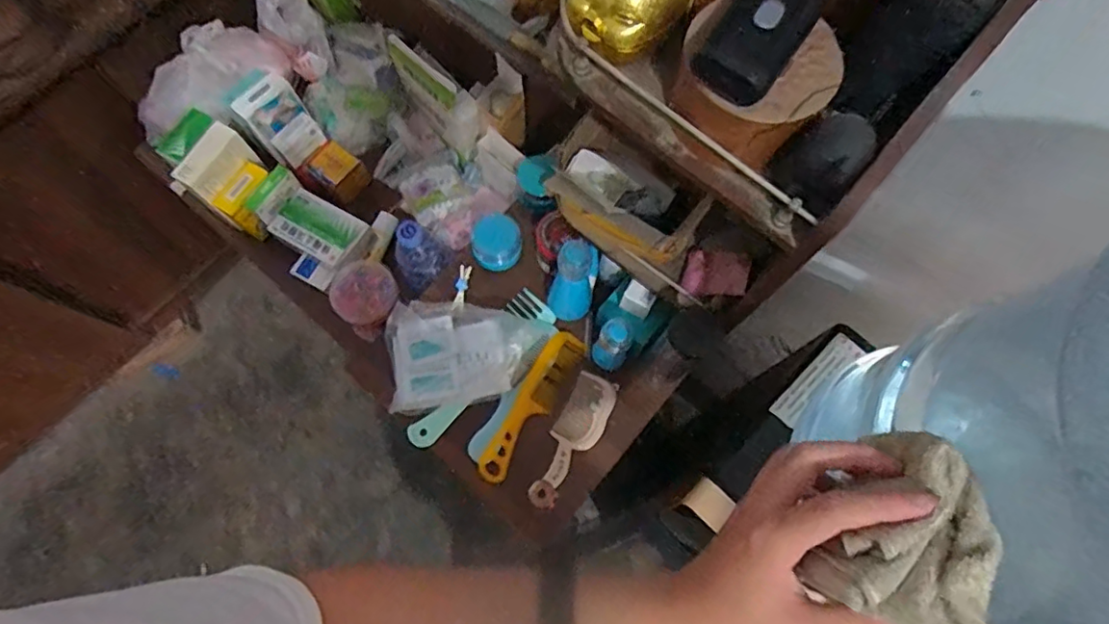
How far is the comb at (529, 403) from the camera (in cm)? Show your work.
Edges: (574, 334), (491, 484)
Real size ~ 21.1 cm
Apparent size = sqrt((574 - 491)**2 + (484 - 334)**2) = 171 px
Focal length ~ 580 px
Distance = focal length * real size / apparent size = 580 * 21.1 / 171 = 71.6 cm
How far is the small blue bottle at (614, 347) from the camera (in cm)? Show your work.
Edges: (625, 319), (600, 369)
Real size ~ 6.5 cm
Apparent size = sqrt((625 - 600)**2 + (369 - 319)**2) = 56 px
Distance = focal length * real size / apparent size = 580 * 6.5 / 56 = 67.3 cm
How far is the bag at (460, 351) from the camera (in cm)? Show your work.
Edges: (385, 330), (557, 330)
Real size ~ 21.3 cm
Apparent size = 557 - 385 = 172 px
Distance = focal length * real size / apparent size = 580 * 21.3 / 172 = 71.8 cm
